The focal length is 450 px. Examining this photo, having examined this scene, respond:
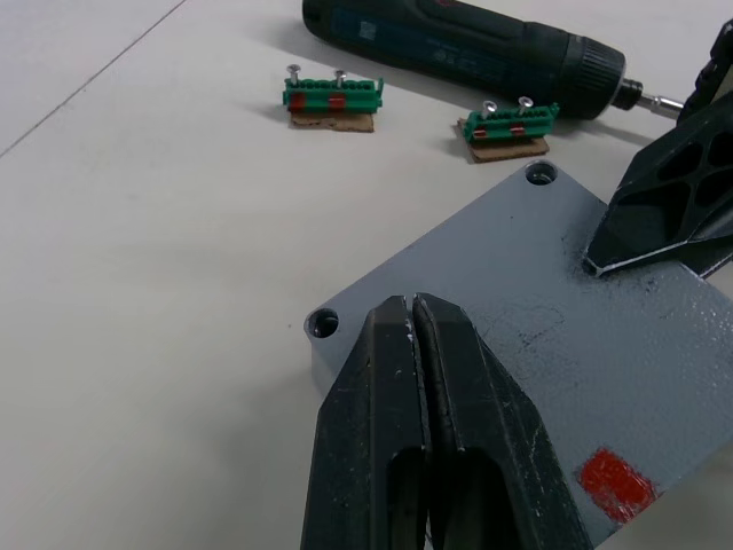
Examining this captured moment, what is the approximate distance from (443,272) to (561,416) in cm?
4.2

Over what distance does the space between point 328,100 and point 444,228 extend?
123 millimetres

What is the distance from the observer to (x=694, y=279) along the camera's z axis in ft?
0.334

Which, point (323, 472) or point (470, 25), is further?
point (470, 25)

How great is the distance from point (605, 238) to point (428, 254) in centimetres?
4.2

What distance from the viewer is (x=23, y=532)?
0.397 ft

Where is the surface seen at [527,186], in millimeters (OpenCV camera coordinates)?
(44, -24, 122)

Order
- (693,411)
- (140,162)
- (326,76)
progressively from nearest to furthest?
(693,411) < (140,162) < (326,76)

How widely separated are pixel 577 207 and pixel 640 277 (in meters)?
0.024

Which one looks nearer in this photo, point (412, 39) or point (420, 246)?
point (420, 246)

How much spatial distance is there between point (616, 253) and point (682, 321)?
0.065 ft

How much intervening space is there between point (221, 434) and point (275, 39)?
0.213 m

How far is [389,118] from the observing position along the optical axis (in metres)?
0.229

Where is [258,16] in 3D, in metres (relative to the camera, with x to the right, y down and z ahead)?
(-0.064, -0.150, 0.259)

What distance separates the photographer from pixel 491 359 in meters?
0.074

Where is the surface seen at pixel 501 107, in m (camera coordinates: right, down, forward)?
(0.072, -0.091, 0.242)

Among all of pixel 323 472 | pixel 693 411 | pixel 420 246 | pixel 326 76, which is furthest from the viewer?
pixel 326 76

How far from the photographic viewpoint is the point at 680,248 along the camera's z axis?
105mm

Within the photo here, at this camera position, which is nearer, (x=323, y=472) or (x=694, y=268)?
(x=323, y=472)

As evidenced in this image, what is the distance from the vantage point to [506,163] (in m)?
0.225

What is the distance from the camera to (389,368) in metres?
0.068

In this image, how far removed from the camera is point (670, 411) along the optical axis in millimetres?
90

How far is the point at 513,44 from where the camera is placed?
0.731 feet
